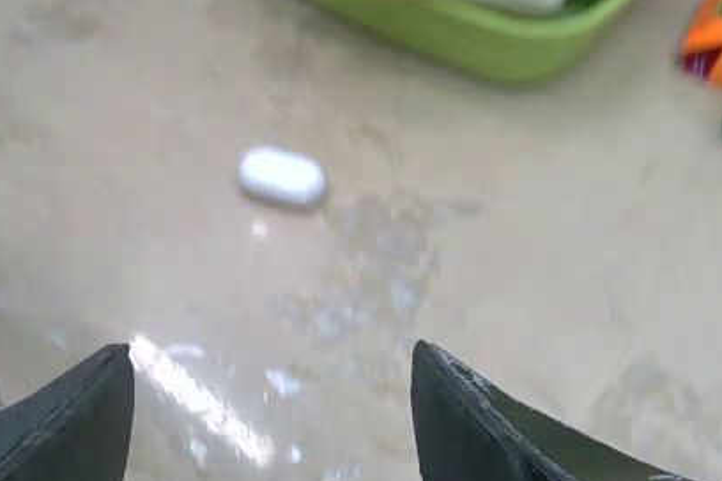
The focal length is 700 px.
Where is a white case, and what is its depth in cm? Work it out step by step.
Pixel: (282, 175)
Opposite edges: (240, 165), (326, 191)
Span in the image = √((326 - 240)² + (191 - 165)²) = 90 px
Actual span ≈ 6.7 cm
Depth = focal length × actual span / span in the image = 700 × 6.7 / 90 = 52.1 cm
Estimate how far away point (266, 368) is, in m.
0.45
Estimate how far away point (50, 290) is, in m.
0.49
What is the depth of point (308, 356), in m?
0.46
